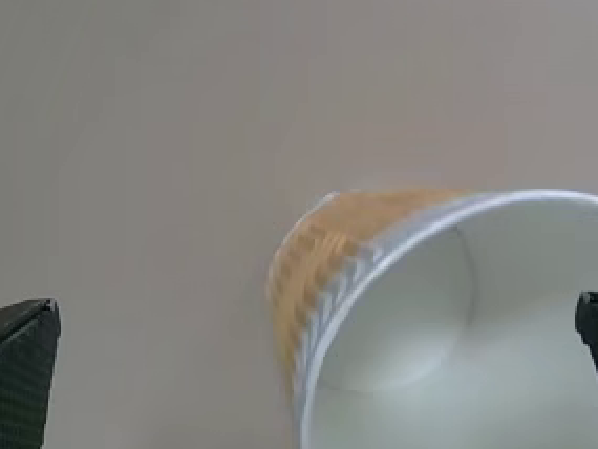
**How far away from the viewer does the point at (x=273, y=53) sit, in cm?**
21.5 centimetres

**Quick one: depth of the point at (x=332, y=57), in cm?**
21.9 centimetres

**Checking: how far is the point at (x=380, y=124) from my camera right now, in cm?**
22.6 centimetres

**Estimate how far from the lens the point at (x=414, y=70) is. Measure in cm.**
22.6 centimetres

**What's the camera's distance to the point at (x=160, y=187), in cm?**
21.3 centimetres

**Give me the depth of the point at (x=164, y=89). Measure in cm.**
20.9 centimetres

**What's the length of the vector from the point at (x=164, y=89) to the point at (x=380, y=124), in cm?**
5.9 centimetres

